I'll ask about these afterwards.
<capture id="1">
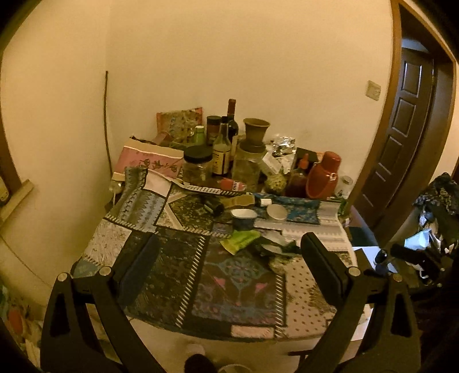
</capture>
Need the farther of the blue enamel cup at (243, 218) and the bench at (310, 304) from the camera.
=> blue enamel cup
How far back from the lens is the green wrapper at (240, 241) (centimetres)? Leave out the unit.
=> 40.6
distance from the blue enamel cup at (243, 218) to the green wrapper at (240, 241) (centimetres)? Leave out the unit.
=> 5.8
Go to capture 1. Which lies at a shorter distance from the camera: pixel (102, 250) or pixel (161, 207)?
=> pixel (102, 250)
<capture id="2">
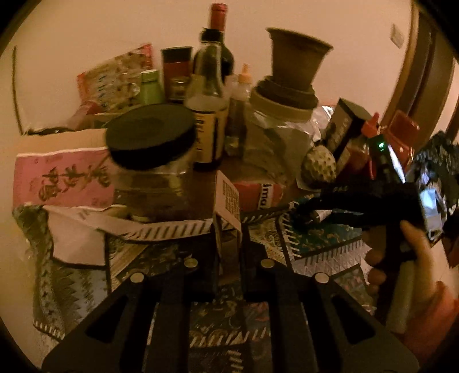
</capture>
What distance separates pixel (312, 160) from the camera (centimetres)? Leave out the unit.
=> 28.4
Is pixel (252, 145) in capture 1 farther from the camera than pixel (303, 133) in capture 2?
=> Yes.
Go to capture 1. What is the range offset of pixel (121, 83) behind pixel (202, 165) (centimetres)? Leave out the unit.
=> 16.7
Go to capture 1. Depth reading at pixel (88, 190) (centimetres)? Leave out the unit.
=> 75.6
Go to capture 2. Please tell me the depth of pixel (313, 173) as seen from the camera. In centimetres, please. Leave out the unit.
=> 28.0
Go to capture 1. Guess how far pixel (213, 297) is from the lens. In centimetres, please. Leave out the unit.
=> 31.0
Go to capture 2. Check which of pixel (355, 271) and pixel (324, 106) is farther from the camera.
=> pixel (324, 106)
